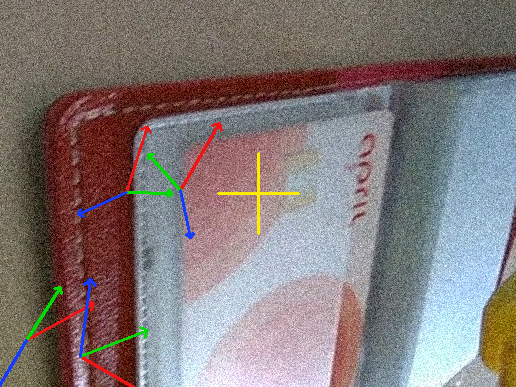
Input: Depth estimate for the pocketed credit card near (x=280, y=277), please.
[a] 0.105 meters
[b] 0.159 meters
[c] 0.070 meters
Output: a
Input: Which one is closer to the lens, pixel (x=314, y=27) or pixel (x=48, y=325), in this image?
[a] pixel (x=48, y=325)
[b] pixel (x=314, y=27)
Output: a
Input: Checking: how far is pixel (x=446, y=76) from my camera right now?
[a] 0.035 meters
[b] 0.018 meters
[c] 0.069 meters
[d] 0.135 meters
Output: d
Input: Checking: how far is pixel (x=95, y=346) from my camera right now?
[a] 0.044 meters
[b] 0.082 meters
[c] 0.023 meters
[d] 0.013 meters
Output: b
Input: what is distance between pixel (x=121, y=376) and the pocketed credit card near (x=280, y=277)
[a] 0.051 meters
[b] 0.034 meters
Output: b
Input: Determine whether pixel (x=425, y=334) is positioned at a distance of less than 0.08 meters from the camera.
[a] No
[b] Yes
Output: a
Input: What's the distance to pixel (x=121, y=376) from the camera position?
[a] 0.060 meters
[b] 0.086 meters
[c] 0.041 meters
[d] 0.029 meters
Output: b
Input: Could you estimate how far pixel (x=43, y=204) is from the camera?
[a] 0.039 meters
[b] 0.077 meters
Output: b
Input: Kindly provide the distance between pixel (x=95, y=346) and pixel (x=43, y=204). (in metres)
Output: 0.023 meters.
